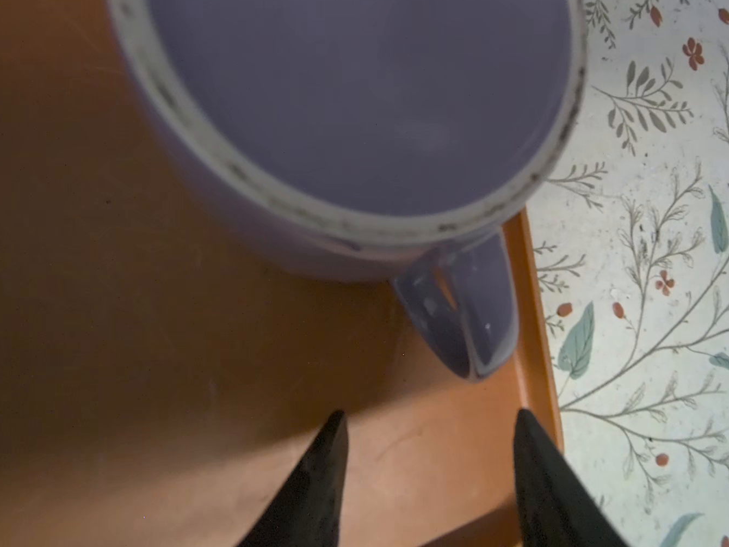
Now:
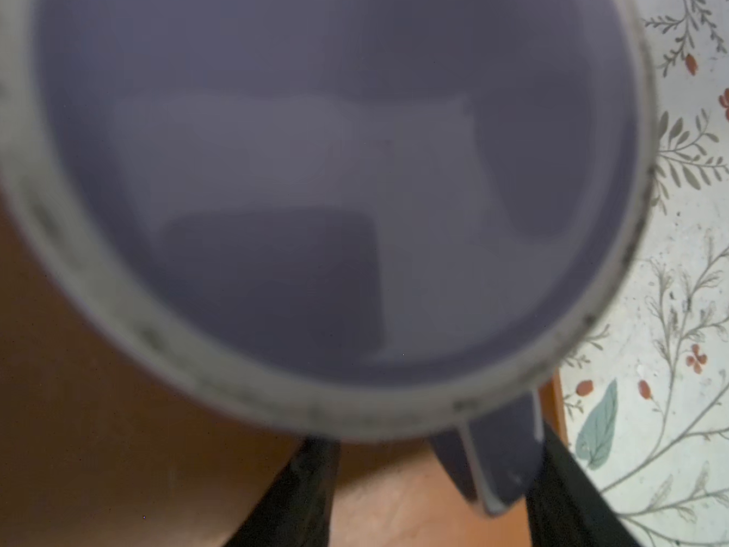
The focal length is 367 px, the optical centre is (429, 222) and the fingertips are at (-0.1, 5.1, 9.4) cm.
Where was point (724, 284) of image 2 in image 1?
[689, 216]
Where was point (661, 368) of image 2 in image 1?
[633, 291]
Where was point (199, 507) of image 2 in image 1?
[228, 419]
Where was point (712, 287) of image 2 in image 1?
[678, 219]
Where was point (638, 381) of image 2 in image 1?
[613, 303]
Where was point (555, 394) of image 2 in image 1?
[538, 315]
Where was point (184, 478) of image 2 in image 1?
[222, 393]
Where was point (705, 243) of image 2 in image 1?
[672, 180]
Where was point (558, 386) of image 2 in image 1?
[541, 309]
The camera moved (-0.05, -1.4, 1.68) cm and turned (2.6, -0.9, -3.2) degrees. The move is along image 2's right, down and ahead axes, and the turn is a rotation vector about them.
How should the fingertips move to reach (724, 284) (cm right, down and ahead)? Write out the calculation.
Match in image 1: (689, 216)
Lens distortion: small, but non-square pixels can throw off triangulation
Estimated depth ≈ 17.8 cm
Right of the camera ≈ 14.3 cm
Down from the camera ≈ 2.8 cm
Offset = (right, down, depth) - fingertips = (14.3, 2.8, 17.8) - (-0.1, 5.1, 9.4) = (14.4, -2.3, 8.4) cm
Would closing now pinch that exact spot? no
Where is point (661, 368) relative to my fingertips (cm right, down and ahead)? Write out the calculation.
Match in image 1: (633, 291)
Lens distortion: small, but non-square pixels can throw off triangulation
Estimated depth ≈ 16.0 cm
Right of the camera ≈ 10.1 cm
Down from the camera ≈ 5.9 cm
Offset = (right, down, depth) - fingertips = (10.1, 5.9, 16.0) - (-0.1, 5.1, 9.4) = (10.2, 0.8, 6.6) cm
Would closing now pinch that exact spot? no
